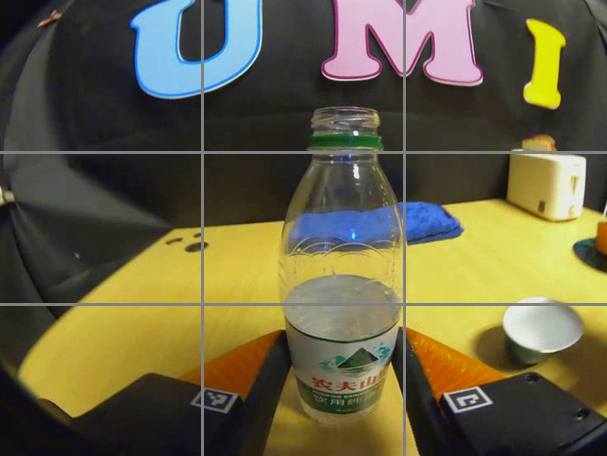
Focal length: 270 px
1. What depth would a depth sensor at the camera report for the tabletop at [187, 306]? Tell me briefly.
Close to 0.354 m.
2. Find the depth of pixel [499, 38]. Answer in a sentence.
Its depth is about 0.319 m.
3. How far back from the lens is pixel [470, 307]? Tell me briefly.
Around 0.263 m.
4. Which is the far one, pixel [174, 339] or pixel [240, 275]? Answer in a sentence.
Pixel [240, 275] is the farther one.
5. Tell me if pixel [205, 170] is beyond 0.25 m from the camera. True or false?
true
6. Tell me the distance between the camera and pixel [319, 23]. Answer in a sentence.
It's roughly 0.350 m from the lens.
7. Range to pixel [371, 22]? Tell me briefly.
Around 0.342 m.
